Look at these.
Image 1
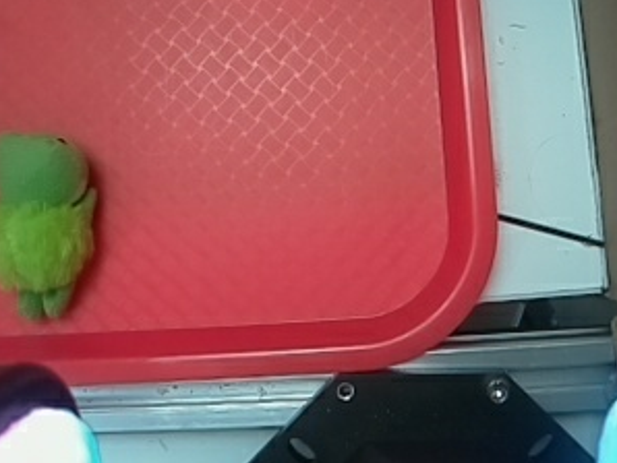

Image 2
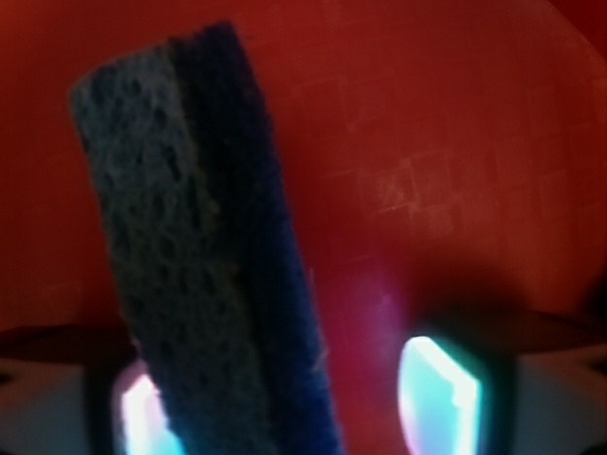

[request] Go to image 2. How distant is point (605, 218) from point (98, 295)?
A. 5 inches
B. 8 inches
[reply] A
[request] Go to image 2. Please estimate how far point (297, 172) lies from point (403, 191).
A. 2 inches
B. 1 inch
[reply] B
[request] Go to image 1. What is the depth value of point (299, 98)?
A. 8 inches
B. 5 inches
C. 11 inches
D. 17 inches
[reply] C
